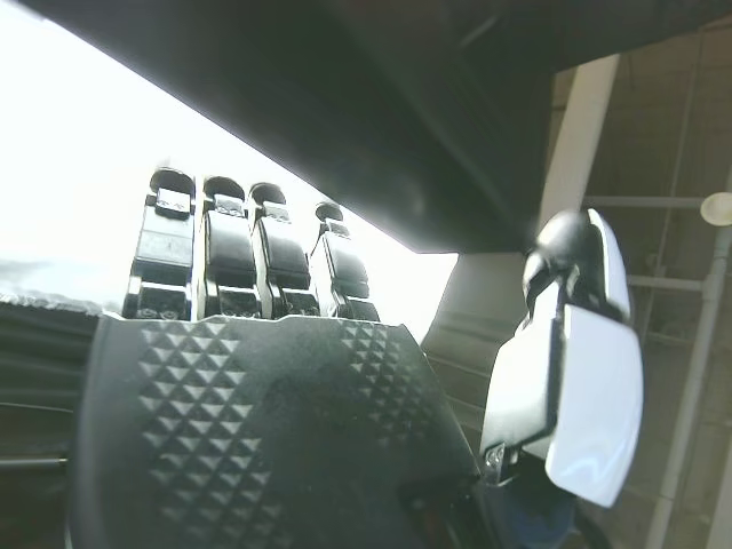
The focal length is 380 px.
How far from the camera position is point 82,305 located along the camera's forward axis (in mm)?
317

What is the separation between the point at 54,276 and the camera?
294 mm

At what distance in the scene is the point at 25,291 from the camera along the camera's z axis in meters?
0.284

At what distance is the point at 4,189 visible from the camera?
9.93 inches
